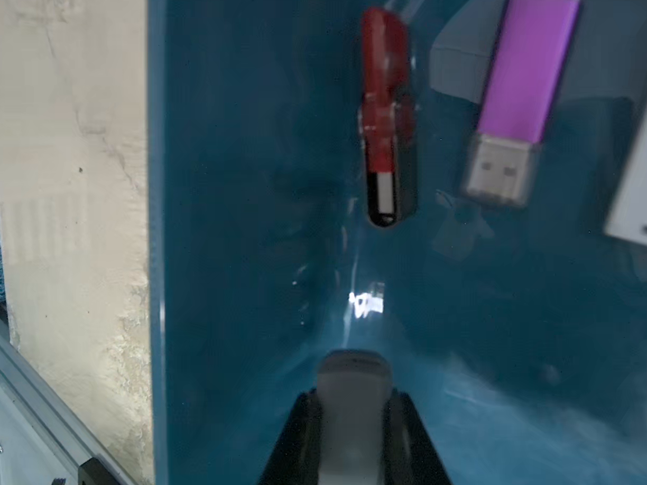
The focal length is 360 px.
Tell me the distance between the surface at (544, 154) and the surface at (214, 102). I need it in cm. -> 8.5
what is distance between the surface at (544, 187) and the surface at (286, 65)
I need it in cm. -> 7.6
Which is closer: the surface at (52, 283), the surface at (453, 176)? -> surface at (453, 176)
How far is the surface at (453, 176) to the surface at (52, 283)? I need it in cm. -> 31.7
The surface at (544, 187) closer than the surface at (147, 406)? -> Yes
Camera distance of the surface at (544, 154)? I need it in cm. -> 9.0
i need the depth for the surface at (214, 102)
I need it in cm. -> 8.0
What's the range from the camera to the surface at (286, 65)? I need it in cm. -> 9.1
